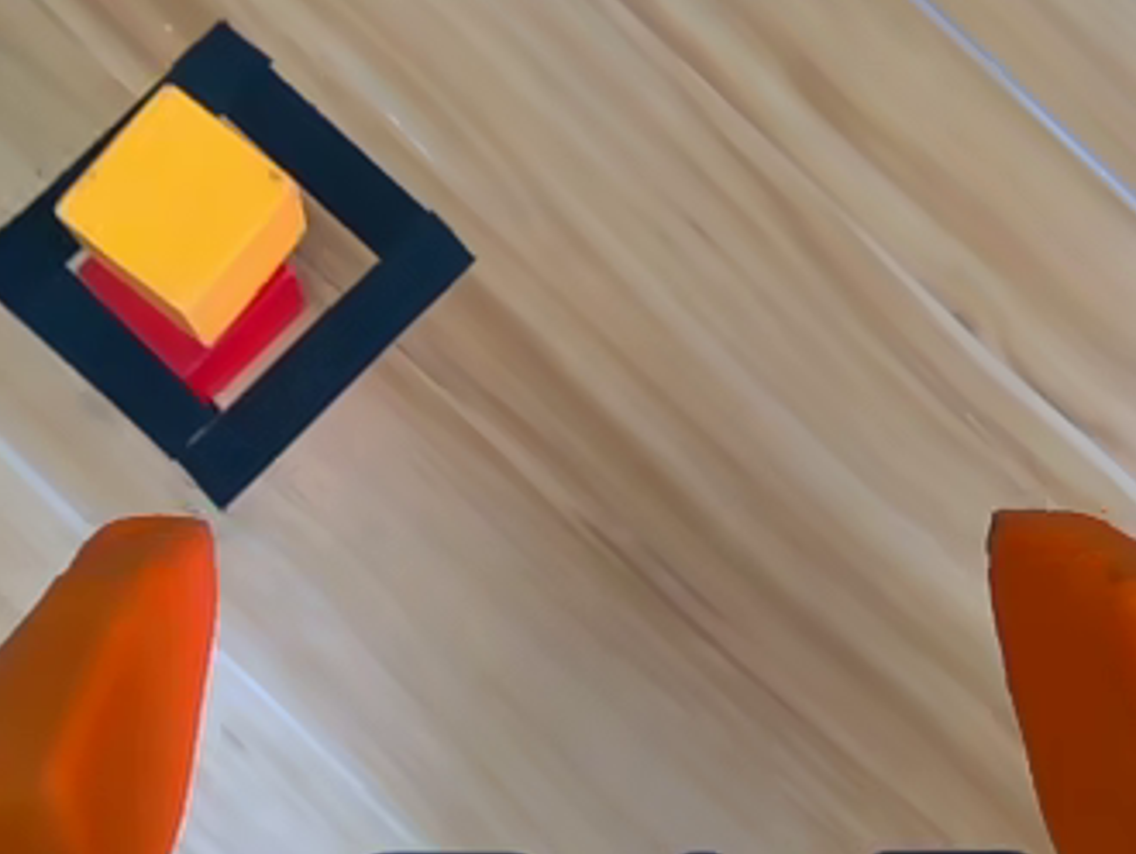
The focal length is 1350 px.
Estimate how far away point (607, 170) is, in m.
0.398
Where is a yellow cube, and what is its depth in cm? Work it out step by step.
Location: (180, 201)
Endpoints: (108, 145), (268, 277)
Apparent size = √((268 - 108)² + (277 - 145)²) = 207 px
Real size ≈ 4.6 cm
Distance from the camera = focal length × real size / apparent size = 1350 × 4.6 / 207 = 30.0 cm
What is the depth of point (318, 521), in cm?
38.0
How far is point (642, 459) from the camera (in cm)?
39.0
